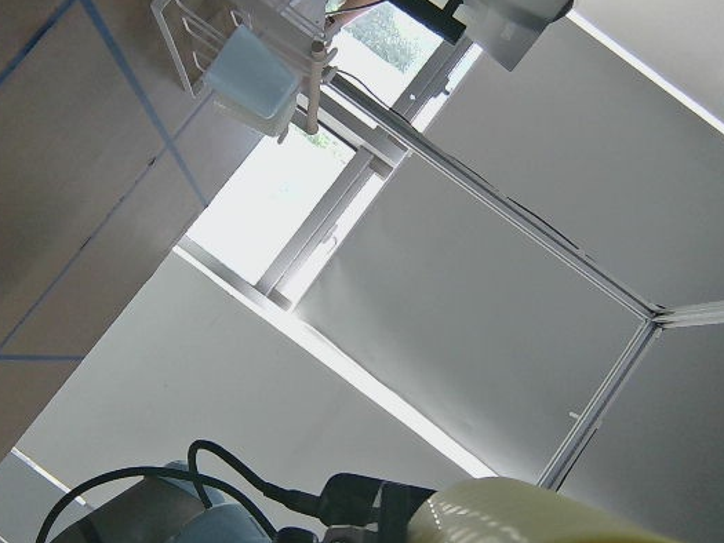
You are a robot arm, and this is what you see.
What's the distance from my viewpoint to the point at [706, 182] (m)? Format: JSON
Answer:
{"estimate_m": 2.71}
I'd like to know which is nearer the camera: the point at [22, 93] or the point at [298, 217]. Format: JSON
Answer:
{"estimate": "point at [22, 93]"}
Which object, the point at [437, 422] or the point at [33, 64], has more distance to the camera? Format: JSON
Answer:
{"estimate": "point at [437, 422]"}
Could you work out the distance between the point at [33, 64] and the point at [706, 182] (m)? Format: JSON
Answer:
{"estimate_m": 2.75}
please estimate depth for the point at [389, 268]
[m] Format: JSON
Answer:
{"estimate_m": 2.59}
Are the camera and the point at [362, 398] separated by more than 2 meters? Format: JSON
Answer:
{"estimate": true}
